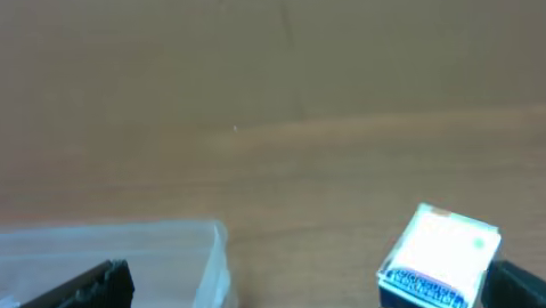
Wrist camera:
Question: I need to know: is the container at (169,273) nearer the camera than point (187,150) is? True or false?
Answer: true

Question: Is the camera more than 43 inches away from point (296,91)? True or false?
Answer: false

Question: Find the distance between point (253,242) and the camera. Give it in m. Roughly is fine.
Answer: 0.45

